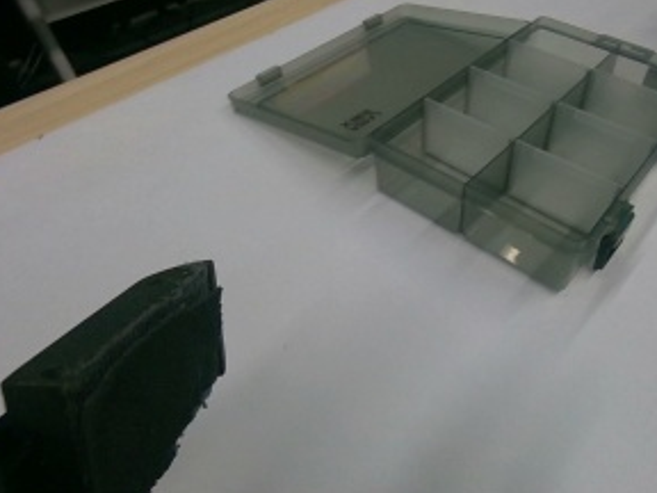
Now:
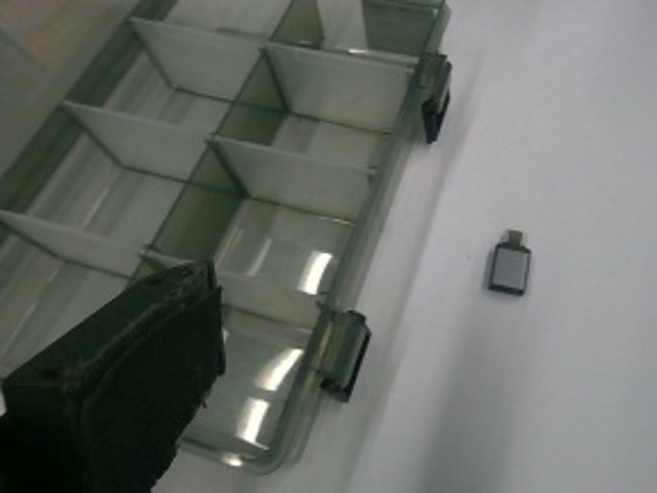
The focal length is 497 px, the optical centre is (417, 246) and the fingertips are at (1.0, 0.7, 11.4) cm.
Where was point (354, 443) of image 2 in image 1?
[597, 298]
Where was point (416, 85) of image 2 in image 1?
out of view
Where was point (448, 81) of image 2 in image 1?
out of view
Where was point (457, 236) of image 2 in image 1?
out of view
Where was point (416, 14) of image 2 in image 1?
out of view
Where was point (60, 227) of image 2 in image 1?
[464, 116]
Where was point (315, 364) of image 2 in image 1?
[610, 217]
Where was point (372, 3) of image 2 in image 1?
[655, 71]
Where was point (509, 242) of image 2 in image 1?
out of view
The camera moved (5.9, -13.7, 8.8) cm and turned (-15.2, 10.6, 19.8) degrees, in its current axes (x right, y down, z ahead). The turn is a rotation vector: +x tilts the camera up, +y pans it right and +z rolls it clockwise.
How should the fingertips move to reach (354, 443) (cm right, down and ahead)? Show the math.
Match in image 1: (597, 298)
Lens distortion: small
With the camera's turn undone = (597, 298) rotated by (15.2, -10.6, -19.8) degrees = (487, 121)
Disparity in y = 121 − 443 = -322 px
Pixels from centre = 121 − 246 = -125 px
Depth = (focal length × move down − pixels from centre × move ahead) / disparity = (497 × (-13.7) − (-125) × 8.8) / (-322) = (-6808.9 − (-1100)) / (-322) = -5708.9 / (-322) = 17.7 cm
Right of the camera = (x − centre x) × depth / focal length = (354 − 417) × 17.7 / 497 = -2.2 cm
Down from the camera = (y − centre y) × depth / focal length = (443 − 246) × 17.7 / 497 = 7.0 cm
Offset = (right, down, depth) − fingertips = (-2.2, 7.0, 17.7) − (1.0, 0.7, 11.4) = (-3.2, 6.3, 6.3) cm
If I closed now, would that point be between the fingertips? no
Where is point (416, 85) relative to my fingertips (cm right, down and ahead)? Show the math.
Match in image 1: out of view, so can't triangulate
Estimated depth ≈ 19.7 cm
Right of the camera = (x − centre x) × depth / focal length = (416 − 417) × 19.7 / 497 = 0.0 cm
Down from the camera = (y − centre y) × depth / focal length = (85 − 246) × 19.7 / 497 = -6.4 cm
Offset = (right, down, depth) − fingertips = (0.0, -6.4, 19.7) − (1.0, 0.7, 11.4) = (-1.0, -7.1, 8.3) cm
If I closed now, would that point be between the fingertips? no
